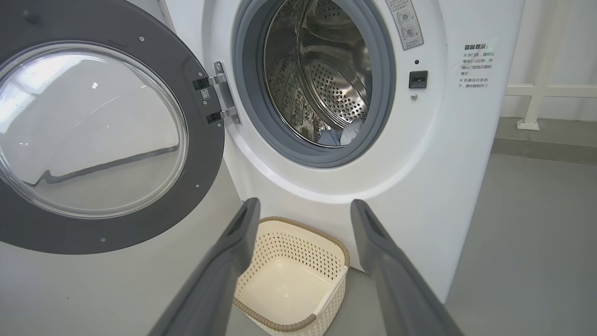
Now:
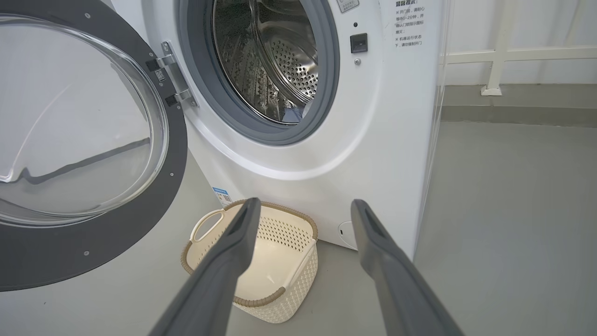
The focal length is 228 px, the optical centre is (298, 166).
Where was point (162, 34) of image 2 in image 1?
[216, 54]
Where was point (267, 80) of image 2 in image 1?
[303, 101]
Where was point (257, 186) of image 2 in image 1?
[289, 204]
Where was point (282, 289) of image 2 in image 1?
[313, 316]
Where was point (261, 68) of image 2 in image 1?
[299, 89]
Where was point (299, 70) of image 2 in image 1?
[336, 93]
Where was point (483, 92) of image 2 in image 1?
[519, 126]
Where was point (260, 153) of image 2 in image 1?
[296, 173]
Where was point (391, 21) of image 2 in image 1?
[457, 63]
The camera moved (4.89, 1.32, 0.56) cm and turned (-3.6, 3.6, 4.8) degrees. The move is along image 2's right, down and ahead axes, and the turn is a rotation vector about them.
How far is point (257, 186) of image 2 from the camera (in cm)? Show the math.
Match in image 1: (289, 204)
Lens distortion: small
With the camera's turn undone = (289, 204) rotated by (3.6, -3.6, -4.8) degrees = (277, 191)
Disparity in x = 277 - 257 = 20 px
Pixels from centre = 277 - 298 = -21 px
Depth = (focal length · move right - pixels from centre · move ahead) / disparity = (228 · 4.89 - (-21) · 0.56) / 20 = (1114.92 - (-11.76)) / 20 = 1126.68 / 20 = 56.3 cm
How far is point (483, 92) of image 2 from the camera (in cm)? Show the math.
Match in image 1: (519, 126)
Lens distortion: too large to triangulate
Depth ≈ 83.9 cm
